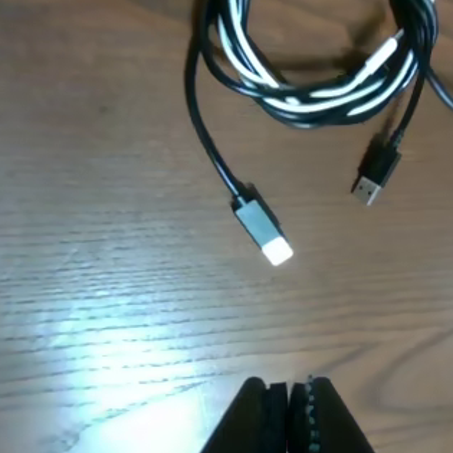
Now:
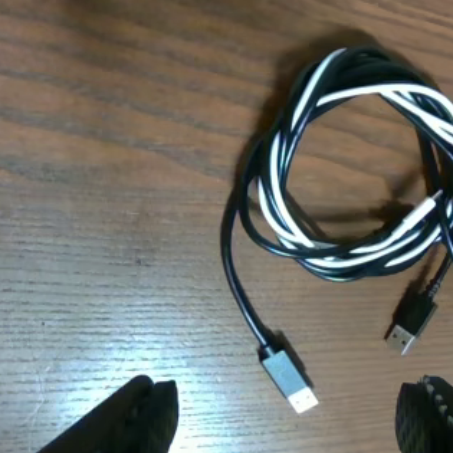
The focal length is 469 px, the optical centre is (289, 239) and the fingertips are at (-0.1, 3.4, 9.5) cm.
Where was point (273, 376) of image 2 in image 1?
[248, 226]
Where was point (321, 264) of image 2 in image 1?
[287, 108]
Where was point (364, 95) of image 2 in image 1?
out of view
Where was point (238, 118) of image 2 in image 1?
out of view
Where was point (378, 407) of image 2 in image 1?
[350, 261]
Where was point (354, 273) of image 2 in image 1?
[319, 120]
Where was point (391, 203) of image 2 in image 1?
[353, 52]
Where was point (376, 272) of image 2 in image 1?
[340, 120]
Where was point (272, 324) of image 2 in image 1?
[242, 177]
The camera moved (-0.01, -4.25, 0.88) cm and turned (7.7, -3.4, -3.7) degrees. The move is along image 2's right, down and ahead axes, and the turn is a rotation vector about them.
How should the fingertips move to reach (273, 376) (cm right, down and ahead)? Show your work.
Match in image 1: (248, 226)
Lens distortion: small
Corrected for the turn = (248, 226) rotated by (-7.7, 3.4, 3.7) degrees = (275, 287)
Disparity in y = 287 − 376 = -89 px
Pixels from centre = 287 − 239 = 48 px
Depth = (focal length × move down − pixels from centre × move ahead) / disparity = (469 × (-4.25) − 48 × 0.88) / (-89) = (-1993.25 − 42.24) / (-89) = -2035.49 / (-89) = 22.9 cm
Right of the camera = (x − centre x) × depth / focal length = (273 − 289) × 22.9 / 469 = -0.8 cm
Down from the camera = (y − centre y) × depth / focal length = (376 − 239) × 22.9 / 469 = 6.7 cm
From the fingertips = (right, down, depth) − fingertips = (-0.8, 6.7, 22.9) − (-0.1, 3.4, 9.5) = (-0.7, 3.3, 13.4) cm
Is that point where the fingertips would close? no
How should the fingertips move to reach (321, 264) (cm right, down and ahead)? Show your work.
Match in image 1: (287, 108)
Lens distortion: small
Corrected for the turn = (287, 108) rotated by (-7.7, 3.4, 3.7) degrees = (321, 175)
Disparity in y = 175 − 264 = -89 px
Pixels from centre = 175 − 239 = -64 px
Depth = (focal length × move down − pixels from centre × move ahead) / disparity = (469 × (-4.25) − (-64) × 0.88) / (-89) = (-1993.25 − (-56.32)) / (-89) = -1936.93 / (-89) = 21.8 cm
Right of the camera = (x − centre x) × depth / focal length = (321 − 289) × 21.8 / 469 = 1.5 cm
Down from the camera = (y − centre y) × depth / focal length = (264 − 239) × 21.8 / 469 = 1.2 cm
From the fingertips = (right, down, depth) − fingertips = (1.5, 1.2, 21.8) − (-0.1, 3.4, 9.5) = (1.6, -2.2, 12.3) cm
Is that point where the fingertips would close? no
